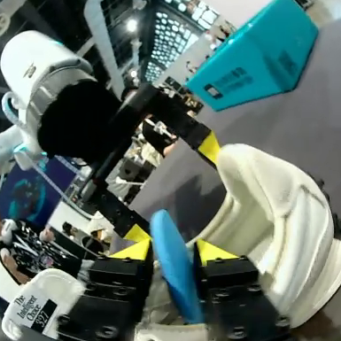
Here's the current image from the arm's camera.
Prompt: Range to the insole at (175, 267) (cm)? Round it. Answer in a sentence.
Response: Measured from the camera, the insole at (175, 267) is 9 cm away.

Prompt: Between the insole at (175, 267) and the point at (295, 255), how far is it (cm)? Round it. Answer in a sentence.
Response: The segment joining the point at (295, 255) and the insole at (175, 267) has a length of 6 cm.

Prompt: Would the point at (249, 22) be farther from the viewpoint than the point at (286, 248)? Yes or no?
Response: yes

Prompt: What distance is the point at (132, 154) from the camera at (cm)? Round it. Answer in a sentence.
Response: The point at (132, 154) lies at roughly 309 cm from the camera.

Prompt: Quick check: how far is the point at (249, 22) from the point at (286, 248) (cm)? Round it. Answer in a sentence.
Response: The 3D distance between the point at (249, 22) and the point at (286, 248) comes to 67 cm.

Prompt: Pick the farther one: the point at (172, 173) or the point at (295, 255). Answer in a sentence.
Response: Of the point at (172, 173) and the point at (295, 255), the more remote from the camera is the point at (172, 173).

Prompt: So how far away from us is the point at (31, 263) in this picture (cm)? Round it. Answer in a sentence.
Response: The distance between the lens and the point at (31, 263) is 96 cm.

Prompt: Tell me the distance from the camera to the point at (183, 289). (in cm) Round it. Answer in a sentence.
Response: The point at (183, 289) appears at a camera distance of 8 cm.

